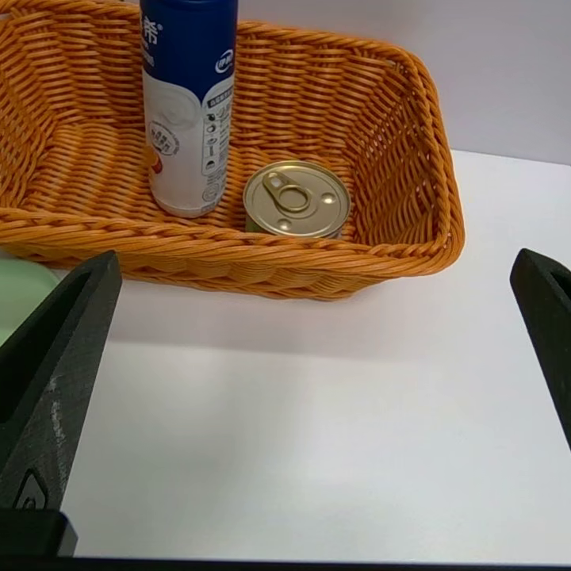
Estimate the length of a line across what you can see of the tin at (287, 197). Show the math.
Real size ≈ 6.6 cm
Edge pixels: (244, 193), (349, 203)
Apparent size = √((349 - 244)² + (203 - 193)²) = 105 px
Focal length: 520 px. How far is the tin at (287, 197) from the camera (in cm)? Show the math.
Distance from the camera = focal length · real size / apparent size = 520 · 6.6 / 105 = 32.7 cm
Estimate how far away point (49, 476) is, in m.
0.09
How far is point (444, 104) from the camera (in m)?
0.41
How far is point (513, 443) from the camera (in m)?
0.31
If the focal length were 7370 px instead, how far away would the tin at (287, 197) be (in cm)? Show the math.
Distance from the camera = focal length · real size / apparent size = 7370 · 6.6 / 105 = 463.3 cm
